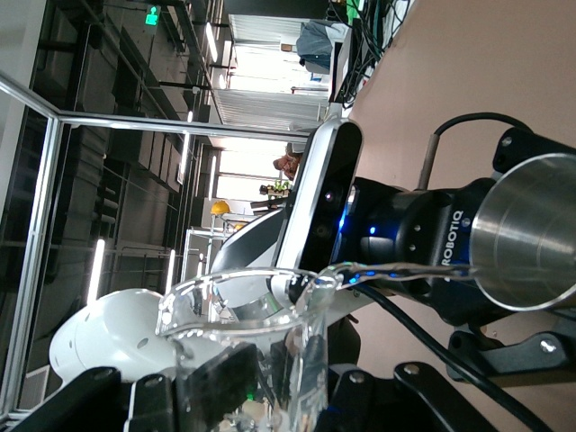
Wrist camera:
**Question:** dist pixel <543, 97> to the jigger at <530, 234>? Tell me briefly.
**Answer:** 288 mm or so.

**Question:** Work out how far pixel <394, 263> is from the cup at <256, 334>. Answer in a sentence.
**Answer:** I get 137 mm.

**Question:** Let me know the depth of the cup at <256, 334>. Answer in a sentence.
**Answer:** It's 107 mm away.

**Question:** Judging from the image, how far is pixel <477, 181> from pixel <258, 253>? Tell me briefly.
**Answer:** Approximately 181 mm.

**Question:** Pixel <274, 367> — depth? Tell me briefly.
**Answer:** Approximately 107 mm.

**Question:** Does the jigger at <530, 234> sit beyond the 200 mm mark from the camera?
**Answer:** no

